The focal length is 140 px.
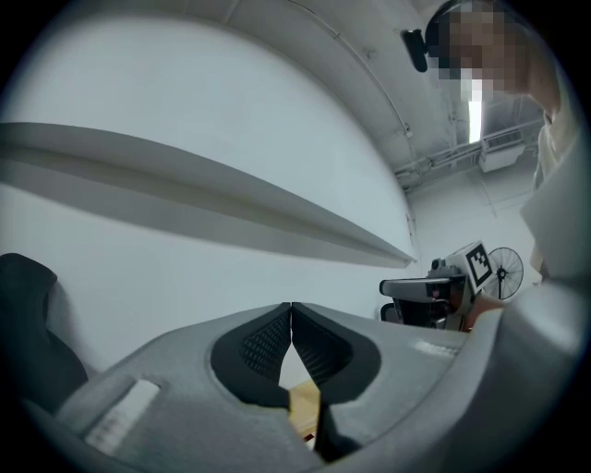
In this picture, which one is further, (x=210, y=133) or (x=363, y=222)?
(x=363, y=222)

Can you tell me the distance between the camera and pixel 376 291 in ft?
3.288

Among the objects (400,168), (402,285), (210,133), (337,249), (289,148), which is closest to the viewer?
(402,285)

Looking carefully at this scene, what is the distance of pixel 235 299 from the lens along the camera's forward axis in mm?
398

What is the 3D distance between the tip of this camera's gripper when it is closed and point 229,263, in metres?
0.373

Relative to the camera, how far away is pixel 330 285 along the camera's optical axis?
67.0 cm

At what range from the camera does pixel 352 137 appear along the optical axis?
3.309 ft

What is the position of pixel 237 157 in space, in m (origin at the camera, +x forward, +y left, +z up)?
(0.320, 0.145, 0.200)

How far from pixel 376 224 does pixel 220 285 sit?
895 millimetres

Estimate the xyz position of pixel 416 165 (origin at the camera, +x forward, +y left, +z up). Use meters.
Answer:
(1.949, -2.291, 1.291)

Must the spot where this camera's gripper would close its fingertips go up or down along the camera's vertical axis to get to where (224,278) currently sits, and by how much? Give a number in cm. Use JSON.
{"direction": "down", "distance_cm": 8.2}

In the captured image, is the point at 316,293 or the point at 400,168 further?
the point at 400,168

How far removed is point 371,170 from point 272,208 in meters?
1.072

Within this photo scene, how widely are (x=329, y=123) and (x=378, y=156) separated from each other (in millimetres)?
1206

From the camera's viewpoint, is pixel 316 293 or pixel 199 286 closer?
pixel 199 286

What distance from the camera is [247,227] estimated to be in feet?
1.559

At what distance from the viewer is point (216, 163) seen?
0.944 ft

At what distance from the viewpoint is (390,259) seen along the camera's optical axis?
4.472 feet

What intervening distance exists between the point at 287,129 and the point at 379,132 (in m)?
1.963

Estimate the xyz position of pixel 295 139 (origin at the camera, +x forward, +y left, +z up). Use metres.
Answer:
(0.488, -0.007, 0.374)

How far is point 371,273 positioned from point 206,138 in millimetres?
1229

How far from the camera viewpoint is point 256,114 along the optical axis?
0.394 meters

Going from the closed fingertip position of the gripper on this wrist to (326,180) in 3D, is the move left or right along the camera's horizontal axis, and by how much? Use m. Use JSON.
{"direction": "right", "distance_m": 0.125}

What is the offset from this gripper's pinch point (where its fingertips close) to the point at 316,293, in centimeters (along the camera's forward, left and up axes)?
(49.5, -9.3, -21.3)

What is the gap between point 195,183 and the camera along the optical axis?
1.192ft

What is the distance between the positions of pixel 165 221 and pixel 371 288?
4.090 ft

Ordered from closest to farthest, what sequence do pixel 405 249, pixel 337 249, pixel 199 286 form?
pixel 199 286 < pixel 337 249 < pixel 405 249
